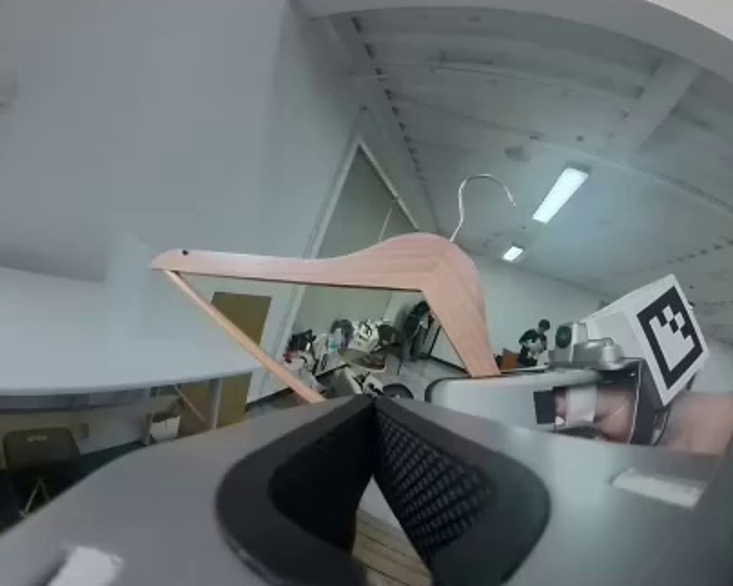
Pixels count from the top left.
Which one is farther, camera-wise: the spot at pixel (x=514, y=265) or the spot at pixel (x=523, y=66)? The spot at pixel (x=514, y=265).
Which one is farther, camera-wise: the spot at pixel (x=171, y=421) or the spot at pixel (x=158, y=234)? The spot at pixel (x=171, y=421).
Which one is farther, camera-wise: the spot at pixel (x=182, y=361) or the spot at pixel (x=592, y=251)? The spot at pixel (x=592, y=251).
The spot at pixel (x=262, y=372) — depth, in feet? 6.9 feet.
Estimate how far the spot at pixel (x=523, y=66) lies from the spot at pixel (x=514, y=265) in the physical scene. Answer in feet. 14.1 feet.
